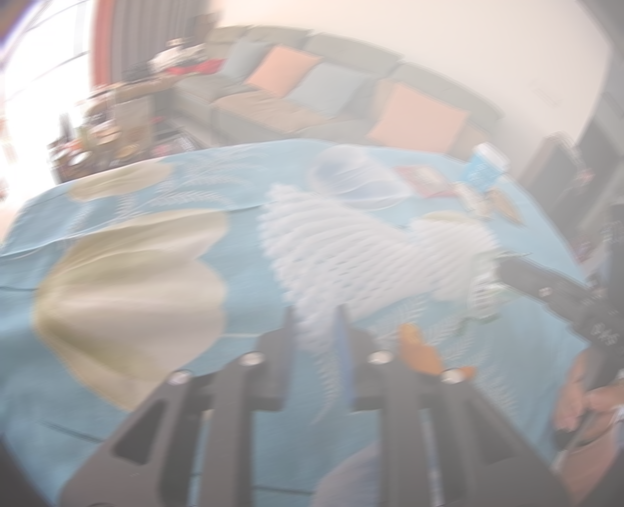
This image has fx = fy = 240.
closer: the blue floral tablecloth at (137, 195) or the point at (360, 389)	the point at (360, 389)
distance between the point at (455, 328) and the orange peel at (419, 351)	63 millimetres
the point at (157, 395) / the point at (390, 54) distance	1710 millimetres
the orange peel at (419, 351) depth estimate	119 millimetres
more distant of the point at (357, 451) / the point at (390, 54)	the point at (390, 54)
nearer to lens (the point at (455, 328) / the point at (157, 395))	the point at (157, 395)
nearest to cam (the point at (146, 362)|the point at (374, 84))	the point at (146, 362)
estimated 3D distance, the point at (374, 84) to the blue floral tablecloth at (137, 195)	1467 millimetres
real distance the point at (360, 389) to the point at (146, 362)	114 millimetres
